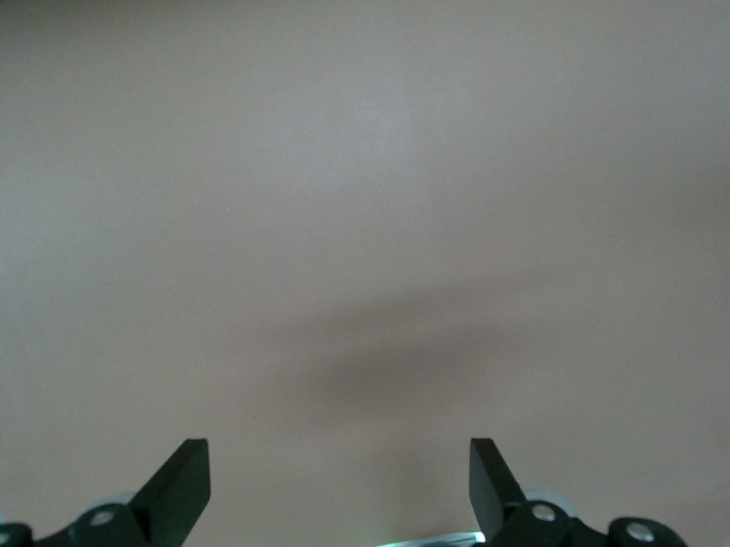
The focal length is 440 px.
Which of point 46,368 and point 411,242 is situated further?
point 46,368

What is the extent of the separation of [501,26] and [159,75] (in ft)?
1.46

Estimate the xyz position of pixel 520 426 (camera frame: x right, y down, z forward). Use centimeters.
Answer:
(22.3, 21.7, 64.4)

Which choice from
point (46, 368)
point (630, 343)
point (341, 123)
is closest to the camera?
point (341, 123)

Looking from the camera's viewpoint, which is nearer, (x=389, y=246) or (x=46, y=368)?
(x=389, y=246)

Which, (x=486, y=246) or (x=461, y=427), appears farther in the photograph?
(x=461, y=427)

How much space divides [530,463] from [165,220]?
24.91 inches

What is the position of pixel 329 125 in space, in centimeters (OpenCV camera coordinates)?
(-5.2, -20.0, 57.8)

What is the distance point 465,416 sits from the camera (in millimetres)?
644

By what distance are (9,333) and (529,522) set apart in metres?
0.79

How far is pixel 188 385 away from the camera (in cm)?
65.2

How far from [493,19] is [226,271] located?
479 millimetres

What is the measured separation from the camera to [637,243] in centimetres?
59.0

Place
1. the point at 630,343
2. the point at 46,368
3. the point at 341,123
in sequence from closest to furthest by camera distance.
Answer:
1. the point at 341,123
2. the point at 630,343
3. the point at 46,368

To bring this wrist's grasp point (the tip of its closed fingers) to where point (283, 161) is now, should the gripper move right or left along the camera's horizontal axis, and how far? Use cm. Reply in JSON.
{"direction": "left", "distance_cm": 10.3}

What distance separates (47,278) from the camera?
24.83 inches

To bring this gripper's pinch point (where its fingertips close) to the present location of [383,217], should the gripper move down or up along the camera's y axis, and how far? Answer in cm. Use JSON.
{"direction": "up", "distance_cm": 14.5}

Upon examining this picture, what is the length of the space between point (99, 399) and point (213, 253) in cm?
29.3

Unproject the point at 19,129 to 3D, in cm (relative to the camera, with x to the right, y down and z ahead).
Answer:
(-47.2, -20.2, 59.4)

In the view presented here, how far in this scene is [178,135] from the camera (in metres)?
0.59

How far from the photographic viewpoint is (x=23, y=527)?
99 millimetres

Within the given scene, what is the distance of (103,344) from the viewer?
25.42 inches

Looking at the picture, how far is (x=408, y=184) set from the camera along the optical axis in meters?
0.59

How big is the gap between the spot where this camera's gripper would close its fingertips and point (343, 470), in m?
0.55

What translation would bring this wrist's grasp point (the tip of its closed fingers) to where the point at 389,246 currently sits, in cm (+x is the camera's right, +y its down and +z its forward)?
(3.9, -10.6, 44.0)

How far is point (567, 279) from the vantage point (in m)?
0.60

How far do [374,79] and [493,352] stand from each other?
1.323 feet
